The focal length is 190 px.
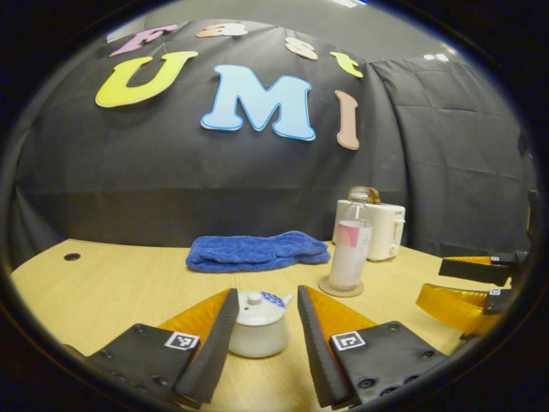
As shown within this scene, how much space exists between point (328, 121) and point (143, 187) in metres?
0.697

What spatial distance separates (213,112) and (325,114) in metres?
0.425

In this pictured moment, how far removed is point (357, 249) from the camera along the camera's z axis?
27.9 cm

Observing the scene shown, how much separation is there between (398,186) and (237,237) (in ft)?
2.460

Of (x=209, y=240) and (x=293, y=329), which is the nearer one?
(x=293, y=329)

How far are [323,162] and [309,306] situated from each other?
604mm

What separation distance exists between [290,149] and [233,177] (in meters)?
0.217

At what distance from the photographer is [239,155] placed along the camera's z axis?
51.7cm

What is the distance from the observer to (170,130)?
42.9cm

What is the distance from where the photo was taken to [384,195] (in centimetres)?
72.3

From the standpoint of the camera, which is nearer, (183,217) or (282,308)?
(282,308)

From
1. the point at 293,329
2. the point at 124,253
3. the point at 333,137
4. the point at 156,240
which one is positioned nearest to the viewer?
the point at 293,329

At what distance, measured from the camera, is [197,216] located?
494 millimetres

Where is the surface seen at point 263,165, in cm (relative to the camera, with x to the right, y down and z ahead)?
(-3.4, -14.1, 54.7)

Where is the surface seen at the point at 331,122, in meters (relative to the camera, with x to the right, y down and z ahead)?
(0.231, -0.376, 0.634)

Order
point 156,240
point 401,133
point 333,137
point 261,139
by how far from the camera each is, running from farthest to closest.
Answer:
point 401,133 → point 333,137 → point 261,139 → point 156,240

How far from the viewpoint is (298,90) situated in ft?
1.857

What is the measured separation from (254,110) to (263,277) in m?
0.547

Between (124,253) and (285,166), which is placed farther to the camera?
(285,166)

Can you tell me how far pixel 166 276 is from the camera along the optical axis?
0.305 meters

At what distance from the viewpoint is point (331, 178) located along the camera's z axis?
65.1cm

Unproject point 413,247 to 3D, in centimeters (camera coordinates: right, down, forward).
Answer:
(64.4, 20.9, 64.2)

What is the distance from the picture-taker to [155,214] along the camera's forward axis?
0.445 m
